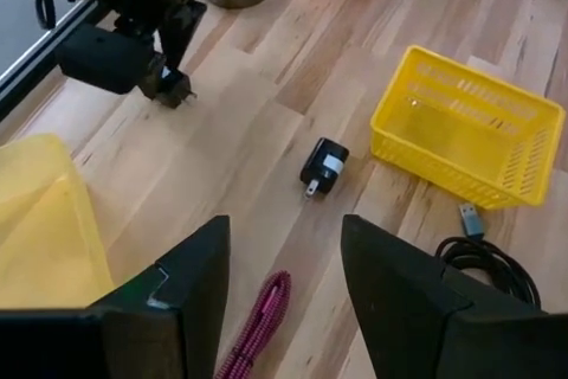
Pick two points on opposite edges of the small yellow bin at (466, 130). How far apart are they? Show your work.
Actual size ≈ 12.0 cm
Edge pixels: (446, 188), (491, 77)
Size in pixels = √((491 − 446)² + (188 − 77)²) = 120 px
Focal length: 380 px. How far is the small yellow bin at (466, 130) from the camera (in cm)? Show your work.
Distance = focal length × actual size / size in pixels = 380 × 12.0 / 120 = 38.0 cm
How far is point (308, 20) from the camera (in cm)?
47.8
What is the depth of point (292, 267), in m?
0.35
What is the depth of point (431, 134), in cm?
41.0
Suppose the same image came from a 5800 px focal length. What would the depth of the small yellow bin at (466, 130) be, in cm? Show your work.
Distance = focal length × actual size / size in pixels = 5800 × 12.0 / 120 = 580.0 cm
